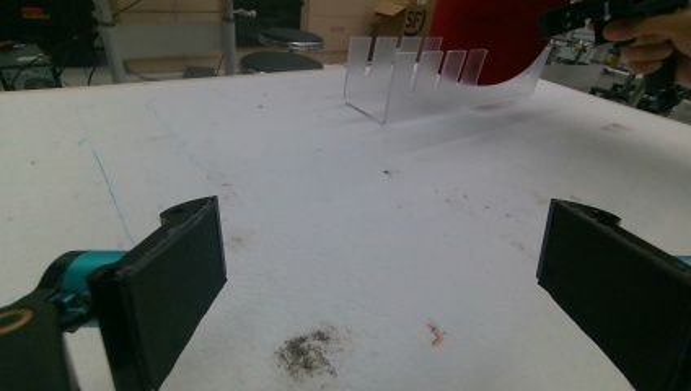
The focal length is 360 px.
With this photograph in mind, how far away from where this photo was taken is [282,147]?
0.282 m

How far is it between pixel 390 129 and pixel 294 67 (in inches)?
42.29

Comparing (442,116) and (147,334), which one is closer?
(147,334)

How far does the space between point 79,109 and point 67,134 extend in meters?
0.048

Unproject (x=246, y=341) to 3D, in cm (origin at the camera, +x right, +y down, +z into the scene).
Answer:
(-4.0, 5.8, 14.1)

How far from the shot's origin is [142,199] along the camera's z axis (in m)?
0.207

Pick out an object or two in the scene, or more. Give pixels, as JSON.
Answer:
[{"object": "clear slotted rack", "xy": [424, 74]}]

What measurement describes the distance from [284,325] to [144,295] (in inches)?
3.83

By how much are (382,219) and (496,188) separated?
107 mm

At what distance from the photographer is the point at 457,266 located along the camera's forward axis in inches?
7.58

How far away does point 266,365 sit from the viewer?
0.134m

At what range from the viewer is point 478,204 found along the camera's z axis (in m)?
0.248

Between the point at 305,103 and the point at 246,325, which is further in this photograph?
the point at 305,103

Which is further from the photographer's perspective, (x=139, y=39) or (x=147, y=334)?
(x=139, y=39)

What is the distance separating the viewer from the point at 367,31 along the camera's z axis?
3.138 m

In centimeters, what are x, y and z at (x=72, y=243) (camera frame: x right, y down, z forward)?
(-13.4, 2.4, 17.2)

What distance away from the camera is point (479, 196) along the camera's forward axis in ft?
0.845

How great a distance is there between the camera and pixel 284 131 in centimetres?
30.8
